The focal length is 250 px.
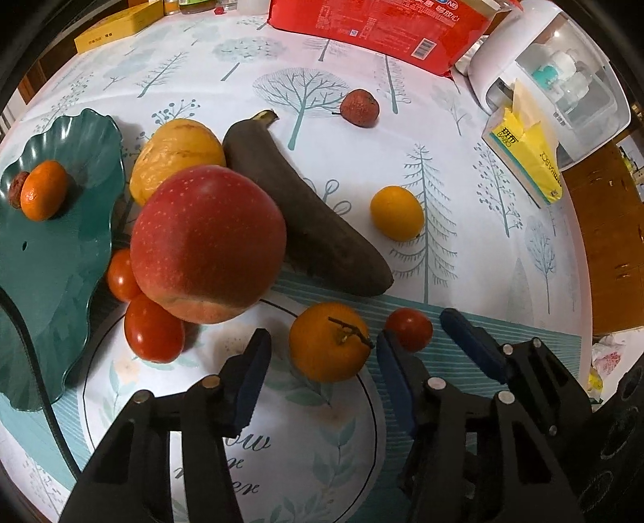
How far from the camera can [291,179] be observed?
0.119 metres

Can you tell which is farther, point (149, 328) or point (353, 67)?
point (353, 67)

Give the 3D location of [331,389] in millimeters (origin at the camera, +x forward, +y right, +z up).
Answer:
(129, 6, -66)

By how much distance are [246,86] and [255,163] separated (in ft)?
0.405

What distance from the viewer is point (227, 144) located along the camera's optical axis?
12.4 centimetres

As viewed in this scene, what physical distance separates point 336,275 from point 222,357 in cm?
7.5

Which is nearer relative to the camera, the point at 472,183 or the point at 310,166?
the point at 310,166

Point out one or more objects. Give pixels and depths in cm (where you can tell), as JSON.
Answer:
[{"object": "dark banana", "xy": [305, 217], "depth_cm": 11.7}, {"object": "large red apple", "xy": [207, 243], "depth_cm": 7.1}, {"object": "tablecloth", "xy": [462, 193], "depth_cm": 19.4}, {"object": "mandarin", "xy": [44, 196]}]

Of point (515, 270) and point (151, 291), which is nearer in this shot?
point (151, 291)

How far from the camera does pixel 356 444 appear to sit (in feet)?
0.407

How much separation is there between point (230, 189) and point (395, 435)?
164 millimetres

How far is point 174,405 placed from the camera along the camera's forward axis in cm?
6.6

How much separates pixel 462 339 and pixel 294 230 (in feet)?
0.379

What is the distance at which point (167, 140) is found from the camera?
0.088 metres

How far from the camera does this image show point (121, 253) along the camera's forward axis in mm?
98

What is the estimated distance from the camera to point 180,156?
9.1 cm

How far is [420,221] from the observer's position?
14.2cm

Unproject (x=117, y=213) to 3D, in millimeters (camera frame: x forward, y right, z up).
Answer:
(119, -134, 39)
